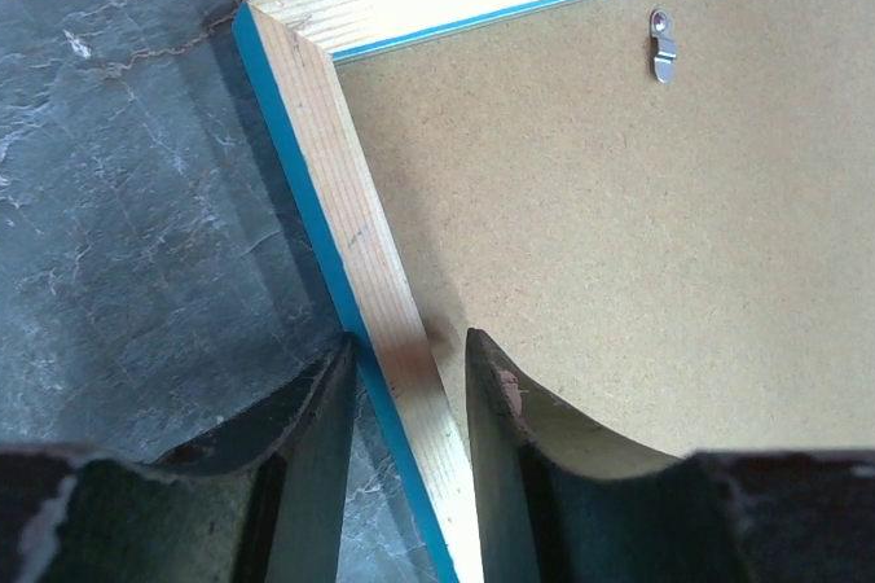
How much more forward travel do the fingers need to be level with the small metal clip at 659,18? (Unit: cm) 9.8
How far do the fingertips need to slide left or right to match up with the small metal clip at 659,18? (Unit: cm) right by 8.2
